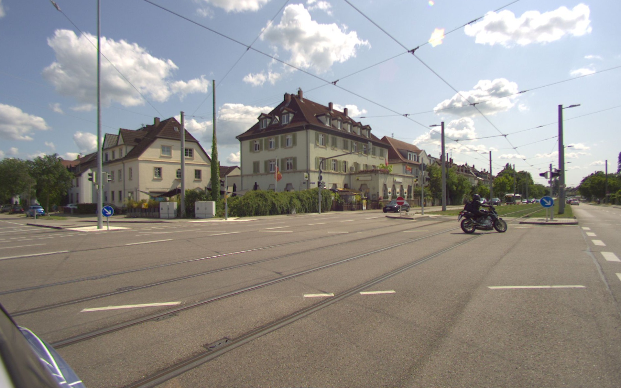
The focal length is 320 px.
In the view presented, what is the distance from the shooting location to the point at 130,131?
1863 inches

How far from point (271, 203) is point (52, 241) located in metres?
19.1

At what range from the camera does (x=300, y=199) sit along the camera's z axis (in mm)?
32568

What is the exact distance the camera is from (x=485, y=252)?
7949mm

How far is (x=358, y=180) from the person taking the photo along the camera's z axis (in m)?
45.5

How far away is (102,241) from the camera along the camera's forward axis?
10.6 m

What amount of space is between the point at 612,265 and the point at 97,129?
22.0 metres

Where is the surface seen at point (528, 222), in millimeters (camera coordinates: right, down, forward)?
(10425, 1361, 15133)

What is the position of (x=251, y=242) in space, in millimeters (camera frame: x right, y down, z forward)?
(-1692, 1507, 10014)

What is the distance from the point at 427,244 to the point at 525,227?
651cm

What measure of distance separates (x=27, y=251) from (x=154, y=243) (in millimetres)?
3058

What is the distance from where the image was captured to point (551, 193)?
1688 cm

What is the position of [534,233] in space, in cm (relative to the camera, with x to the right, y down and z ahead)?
(798, 137, 1125)

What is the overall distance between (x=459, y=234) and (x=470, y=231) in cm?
108

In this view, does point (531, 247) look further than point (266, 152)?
No

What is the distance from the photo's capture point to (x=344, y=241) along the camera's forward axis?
10.0 m

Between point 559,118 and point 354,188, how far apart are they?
2426 cm

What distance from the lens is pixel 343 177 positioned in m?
45.0

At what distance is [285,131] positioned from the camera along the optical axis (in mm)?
41625

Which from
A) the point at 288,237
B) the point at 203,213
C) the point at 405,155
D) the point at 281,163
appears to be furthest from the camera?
the point at 405,155

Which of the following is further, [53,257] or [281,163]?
[281,163]

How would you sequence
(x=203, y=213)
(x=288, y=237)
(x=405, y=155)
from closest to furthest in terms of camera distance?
(x=288, y=237), (x=203, y=213), (x=405, y=155)

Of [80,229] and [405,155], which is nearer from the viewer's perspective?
[80,229]
